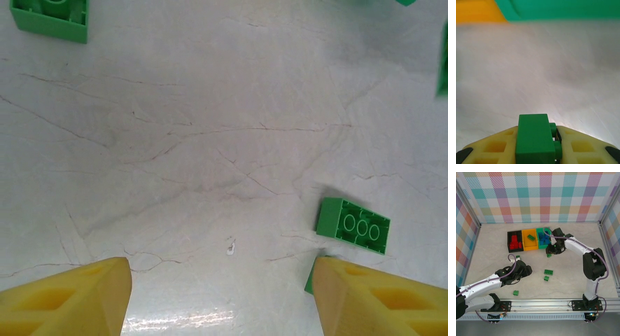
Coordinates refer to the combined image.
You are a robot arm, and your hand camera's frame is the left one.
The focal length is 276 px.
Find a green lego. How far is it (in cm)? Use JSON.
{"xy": [353, 225], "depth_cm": 21.8}
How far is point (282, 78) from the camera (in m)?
0.22
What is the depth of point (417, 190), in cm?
29.7
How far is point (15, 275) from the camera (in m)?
0.14
